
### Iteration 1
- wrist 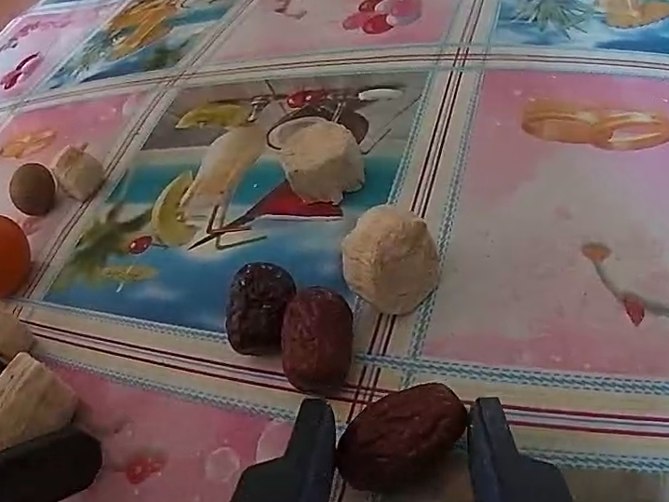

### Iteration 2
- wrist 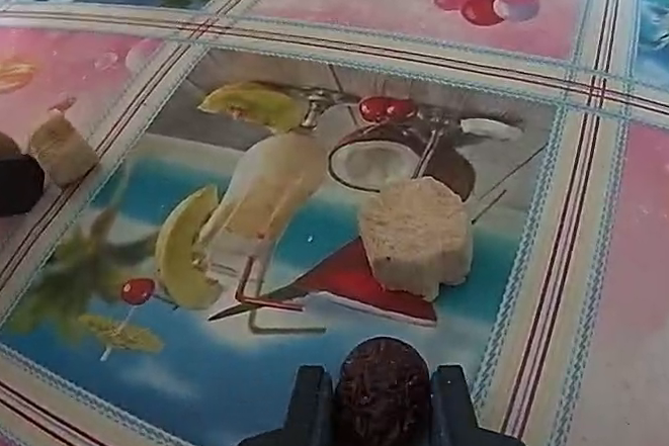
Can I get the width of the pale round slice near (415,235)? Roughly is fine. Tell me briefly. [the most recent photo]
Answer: roughly 24 mm
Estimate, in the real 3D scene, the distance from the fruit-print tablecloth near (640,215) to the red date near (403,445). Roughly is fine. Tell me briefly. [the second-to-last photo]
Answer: 99 mm or so.
